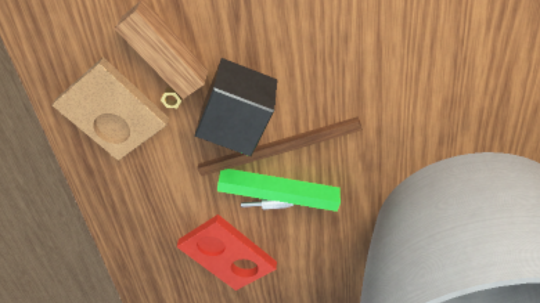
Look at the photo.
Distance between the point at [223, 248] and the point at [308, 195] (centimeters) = 10.4
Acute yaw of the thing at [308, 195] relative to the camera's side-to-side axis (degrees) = 10
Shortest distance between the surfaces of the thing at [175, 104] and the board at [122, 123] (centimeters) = 0.9
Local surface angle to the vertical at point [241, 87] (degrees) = 0
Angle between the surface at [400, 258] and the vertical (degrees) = 8
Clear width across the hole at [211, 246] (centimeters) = 2.5
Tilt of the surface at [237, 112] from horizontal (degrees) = 0
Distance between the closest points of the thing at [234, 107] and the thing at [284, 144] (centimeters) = 2.0
